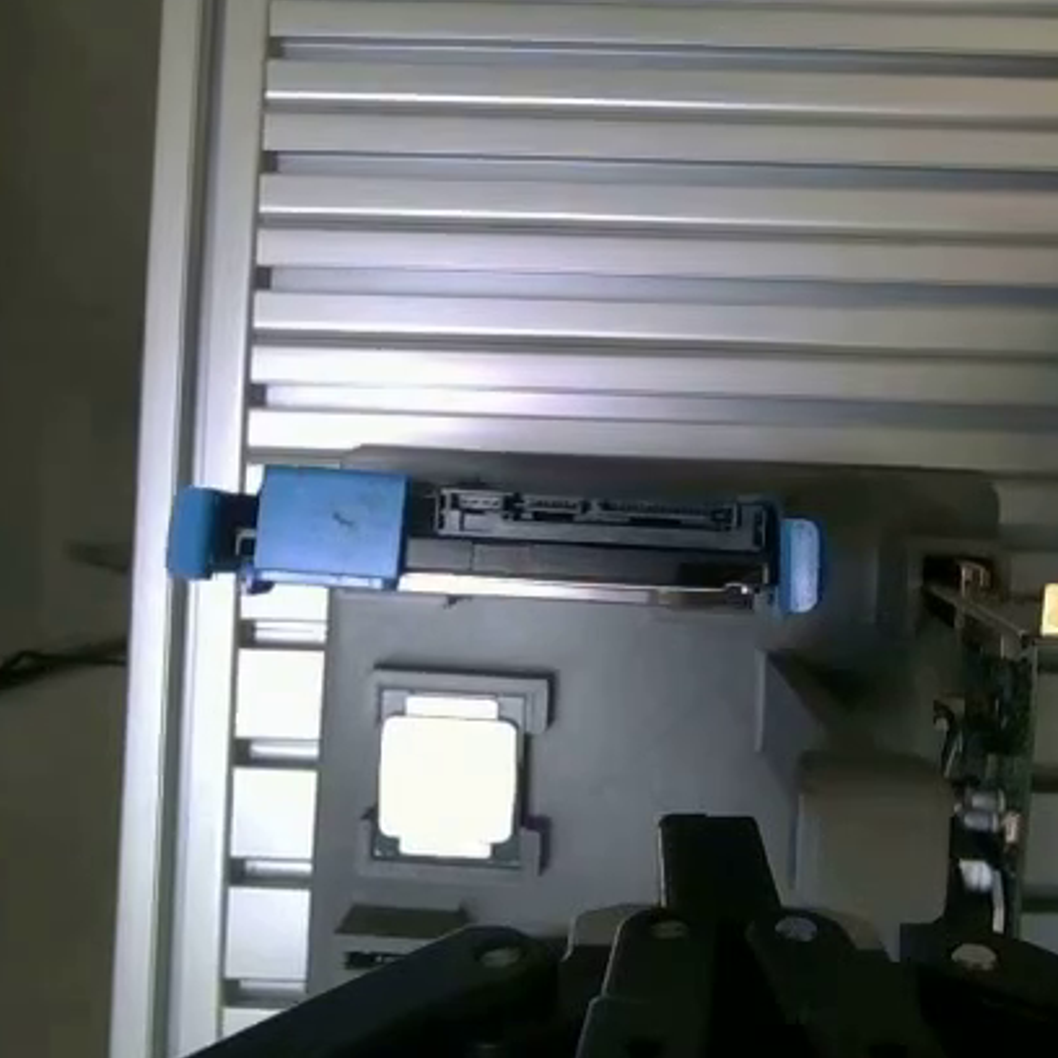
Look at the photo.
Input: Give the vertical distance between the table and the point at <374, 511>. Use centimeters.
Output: It's 16.1 cm up.
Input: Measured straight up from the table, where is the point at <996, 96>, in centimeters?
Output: It's 0.0 cm up.
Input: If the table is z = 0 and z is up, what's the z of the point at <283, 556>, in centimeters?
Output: It's 16.3 cm up.
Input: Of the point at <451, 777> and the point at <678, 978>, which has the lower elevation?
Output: The point at <451, 777> is lower.
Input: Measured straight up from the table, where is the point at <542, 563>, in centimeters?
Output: It's 15.7 cm up.
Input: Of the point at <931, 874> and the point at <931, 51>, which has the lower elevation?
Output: The point at <931, 51> is lower.
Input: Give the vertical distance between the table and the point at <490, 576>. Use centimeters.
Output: It's 15.7 cm up.
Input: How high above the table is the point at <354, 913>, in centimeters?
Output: It's 1.8 cm up.
